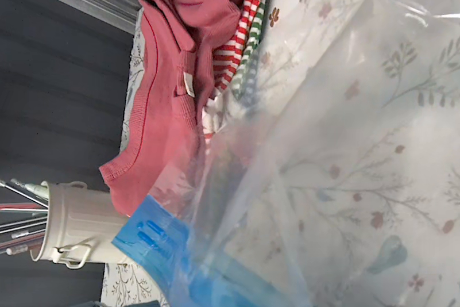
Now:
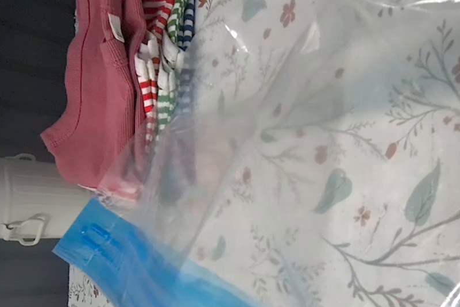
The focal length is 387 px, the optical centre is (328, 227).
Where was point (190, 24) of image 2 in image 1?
[252, 82]
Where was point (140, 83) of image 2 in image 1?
[205, 134]
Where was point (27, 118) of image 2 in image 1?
[78, 144]
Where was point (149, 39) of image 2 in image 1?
[216, 95]
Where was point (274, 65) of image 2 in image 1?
[335, 132]
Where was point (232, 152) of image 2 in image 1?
[286, 204]
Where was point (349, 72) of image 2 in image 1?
[409, 150]
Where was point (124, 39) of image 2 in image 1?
[194, 95]
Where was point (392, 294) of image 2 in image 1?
out of view
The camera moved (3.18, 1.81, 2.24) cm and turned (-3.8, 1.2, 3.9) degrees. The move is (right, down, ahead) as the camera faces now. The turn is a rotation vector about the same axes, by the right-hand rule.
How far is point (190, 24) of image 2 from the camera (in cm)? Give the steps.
Match in image 1: (252, 82)
Lens distortion: small, but non-square pixels can throw off triangulation
Depth ≈ 35.0 cm
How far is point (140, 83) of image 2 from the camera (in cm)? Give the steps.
Match in image 1: (205, 134)
Lens distortion: small, but non-square pixels can throw off triangulation
Depth ≈ 32.6 cm
